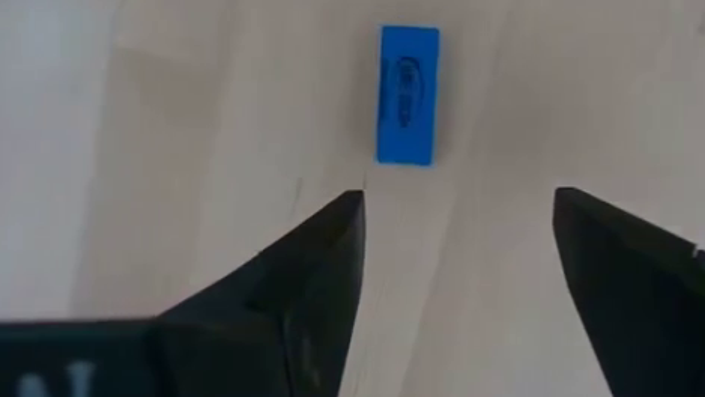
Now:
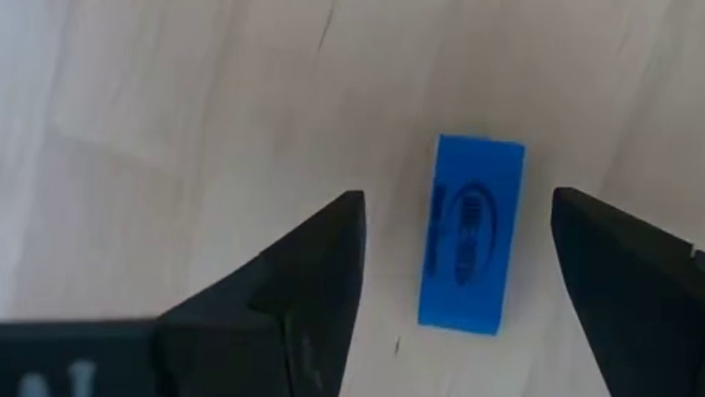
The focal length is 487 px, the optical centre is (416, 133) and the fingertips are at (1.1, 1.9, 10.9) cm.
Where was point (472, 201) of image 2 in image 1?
[406, 68]
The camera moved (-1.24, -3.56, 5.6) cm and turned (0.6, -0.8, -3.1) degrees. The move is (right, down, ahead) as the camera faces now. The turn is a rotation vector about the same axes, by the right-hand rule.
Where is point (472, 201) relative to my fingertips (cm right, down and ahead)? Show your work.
Match in image 1: (406, 68)
Lens distortion: small
Without the rotation = (406, 68) rotated by (-0.6, 0.8, 3.1) degrees = (416, 73)
Disparity in y = 73 - 201 = -128 px
Pixels from centre = 73 - 133 = -60 px
Depth = (focal length * move down - pixels from centre * move ahead) / disparity = (487 * (-3.56) - (-60) * 5.6) / (-128) = (-1733.72 - (-336)) / (-128) = -1397.72 / (-128) = 10.9 cm
Right of the camera = (x - centre x) * depth / focal length = (472 - 416) * 10.9 / 487 = 1.3 cm
Down from the camera = (y - centre y) * depth / focal length = (201 - 133) * 10.9 / 487 = 1.5 cm
From the fingertips = (right, down, depth) - fingertips = (1.3, 1.5, 10.9) - (1.1, 1.9, 10.9) = (0.2, -0.4, 0.0) cm
Would the fingertips close on that exact spot? yes
